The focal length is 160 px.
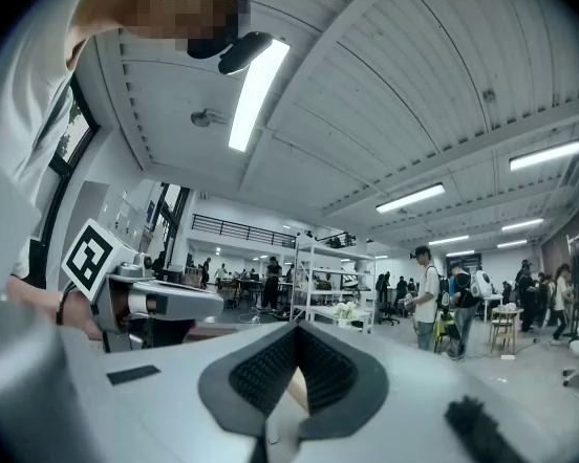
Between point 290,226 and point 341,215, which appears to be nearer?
point 341,215

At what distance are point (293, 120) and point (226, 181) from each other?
1757 mm

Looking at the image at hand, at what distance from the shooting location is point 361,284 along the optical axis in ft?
11.778

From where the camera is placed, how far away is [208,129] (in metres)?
1.781

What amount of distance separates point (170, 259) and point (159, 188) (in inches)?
113.47

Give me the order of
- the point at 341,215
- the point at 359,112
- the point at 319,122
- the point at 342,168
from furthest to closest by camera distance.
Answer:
the point at 341,215 → the point at 342,168 → the point at 319,122 → the point at 359,112

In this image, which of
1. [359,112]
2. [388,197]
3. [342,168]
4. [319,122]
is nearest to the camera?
[359,112]

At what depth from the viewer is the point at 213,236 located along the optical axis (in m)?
5.088

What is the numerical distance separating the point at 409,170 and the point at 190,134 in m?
3.200

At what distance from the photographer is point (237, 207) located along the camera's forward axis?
210.96 inches

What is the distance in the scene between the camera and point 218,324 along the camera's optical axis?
233.2 centimetres

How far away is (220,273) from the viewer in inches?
178.83

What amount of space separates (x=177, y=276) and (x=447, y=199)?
6431 millimetres

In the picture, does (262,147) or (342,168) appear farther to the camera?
(342,168)

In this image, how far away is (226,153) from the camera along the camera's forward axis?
2.212 meters

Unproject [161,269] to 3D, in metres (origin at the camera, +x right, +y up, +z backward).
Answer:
(-2.597, -0.722, -2.660)

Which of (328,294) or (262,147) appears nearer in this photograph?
(262,147)

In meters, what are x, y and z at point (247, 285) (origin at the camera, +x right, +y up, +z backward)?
(-1.208, -1.502, -4.206)

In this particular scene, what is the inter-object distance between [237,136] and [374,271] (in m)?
3.958

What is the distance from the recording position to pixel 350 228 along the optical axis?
4096 millimetres

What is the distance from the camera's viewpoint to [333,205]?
11.303ft

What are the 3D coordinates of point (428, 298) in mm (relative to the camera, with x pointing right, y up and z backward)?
(1570, -741, -1302)

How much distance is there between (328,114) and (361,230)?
344.8 centimetres
